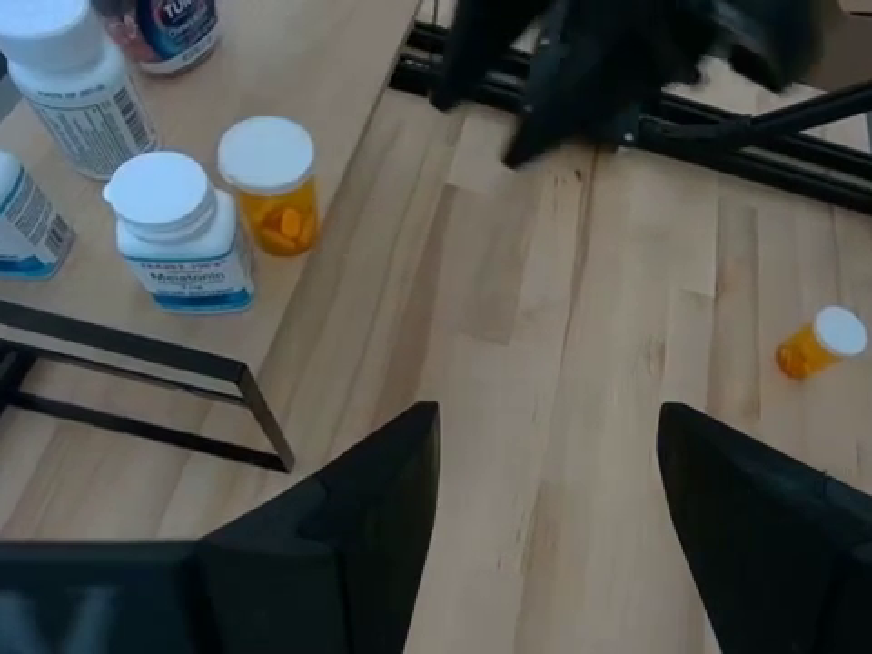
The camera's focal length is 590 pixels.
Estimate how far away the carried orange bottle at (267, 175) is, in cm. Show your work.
Actual span: about 7.2 cm
Endpoints: (263, 116), (273, 252)
Apparent span = sqrt((273 - 263)^2 + (252 - 116)^2) = 136 px
Depth = focal length * actual span / apparent span = 590 * 7.2 / 136 = 31.2 cm
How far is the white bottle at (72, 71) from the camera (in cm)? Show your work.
Actual span: about 4.8 cm
Endpoints: (27, 99), (115, 47)
Apparent span = sqrt((115 - 27)^2 + (99 - 47)^2) = 102 px
Depth = focal length * actual span / apparent span = 590 * 4.8 / 102 = 27.8 cm
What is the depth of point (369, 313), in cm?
49.5
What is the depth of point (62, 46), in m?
0.266
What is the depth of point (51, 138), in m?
0.340
